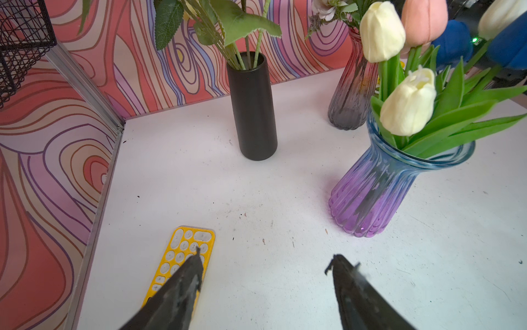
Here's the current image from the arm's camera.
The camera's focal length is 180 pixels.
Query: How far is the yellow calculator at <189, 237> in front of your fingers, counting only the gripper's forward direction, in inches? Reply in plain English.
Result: The approach-axis offset between the TCP and the yellow calculator at <189, 237> is 7.7 inches.
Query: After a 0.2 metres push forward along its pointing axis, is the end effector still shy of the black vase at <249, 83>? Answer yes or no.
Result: Yes.
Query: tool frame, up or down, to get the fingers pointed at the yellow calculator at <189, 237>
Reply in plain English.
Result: To aim directly at the yellow calculator at <189, 237>, the end effector must shift, in its own frame, down.
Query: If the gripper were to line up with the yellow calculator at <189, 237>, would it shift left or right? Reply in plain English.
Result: Relative to the end effector, the yellow calculator at <189, 237> falls on the left.
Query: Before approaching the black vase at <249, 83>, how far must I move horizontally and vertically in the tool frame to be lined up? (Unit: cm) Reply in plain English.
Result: The sideways and vertical offset from the gripper's axis to the black vase at <249, 83> is 2.5 centimetres left and 5.9 centimetres up.
